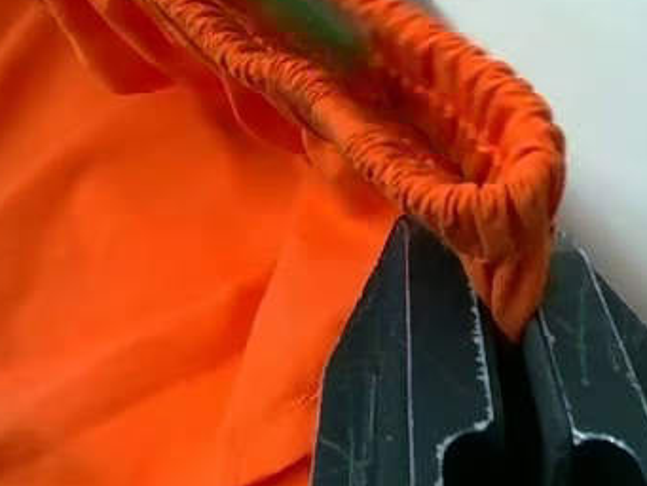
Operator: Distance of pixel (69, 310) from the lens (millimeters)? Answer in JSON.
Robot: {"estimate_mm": 188}
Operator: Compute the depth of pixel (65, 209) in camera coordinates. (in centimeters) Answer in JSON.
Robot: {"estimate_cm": 20.2}
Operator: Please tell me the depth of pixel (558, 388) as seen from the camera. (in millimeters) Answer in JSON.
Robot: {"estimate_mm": 61}
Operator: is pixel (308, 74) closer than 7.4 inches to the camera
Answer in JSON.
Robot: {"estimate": true}
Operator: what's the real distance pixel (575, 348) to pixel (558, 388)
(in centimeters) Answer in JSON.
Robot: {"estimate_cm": 0.4}
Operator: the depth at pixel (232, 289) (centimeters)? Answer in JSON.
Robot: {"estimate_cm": 16.5}
